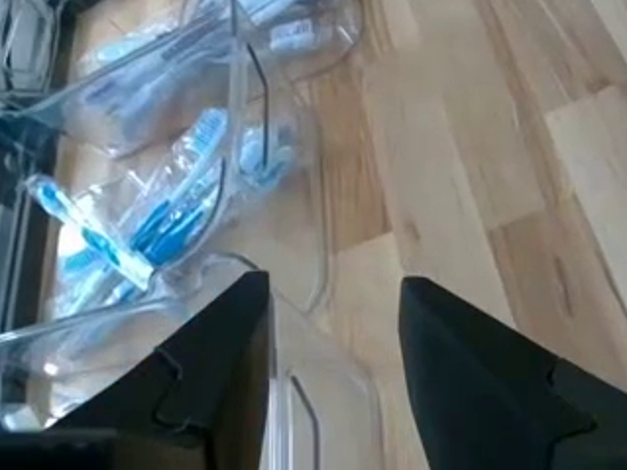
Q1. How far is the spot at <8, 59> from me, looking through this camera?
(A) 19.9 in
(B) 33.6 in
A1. (A)

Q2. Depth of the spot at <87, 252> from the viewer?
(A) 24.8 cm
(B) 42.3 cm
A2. (B)

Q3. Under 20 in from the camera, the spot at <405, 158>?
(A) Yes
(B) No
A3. (A)

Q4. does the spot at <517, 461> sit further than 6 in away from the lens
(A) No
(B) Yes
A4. (A)

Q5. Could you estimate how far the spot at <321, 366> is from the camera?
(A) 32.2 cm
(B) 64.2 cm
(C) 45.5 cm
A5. (A)

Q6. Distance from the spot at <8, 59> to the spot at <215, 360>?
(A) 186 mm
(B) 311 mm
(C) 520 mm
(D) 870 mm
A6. (C)

